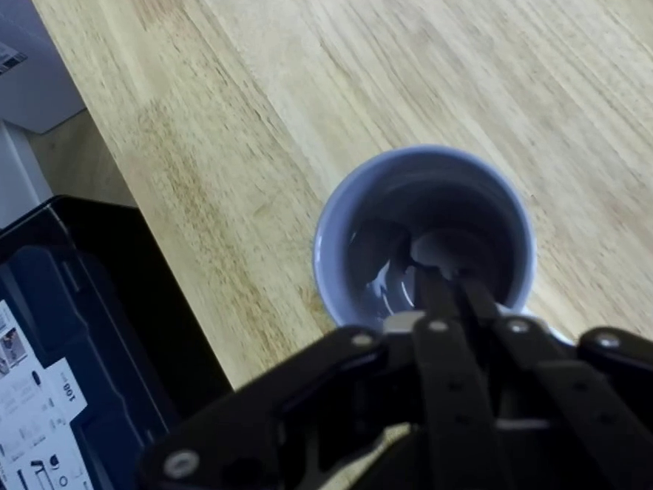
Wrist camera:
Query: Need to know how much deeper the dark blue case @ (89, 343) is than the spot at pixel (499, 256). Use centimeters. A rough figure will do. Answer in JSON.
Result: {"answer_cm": 37}
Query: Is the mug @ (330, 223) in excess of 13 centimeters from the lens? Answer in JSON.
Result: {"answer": true}
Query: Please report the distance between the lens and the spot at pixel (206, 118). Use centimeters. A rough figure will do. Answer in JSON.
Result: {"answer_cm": 39}
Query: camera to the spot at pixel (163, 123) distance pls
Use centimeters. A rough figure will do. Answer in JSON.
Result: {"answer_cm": 40}
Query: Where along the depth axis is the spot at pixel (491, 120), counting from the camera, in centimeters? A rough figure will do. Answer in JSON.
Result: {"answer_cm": 33}
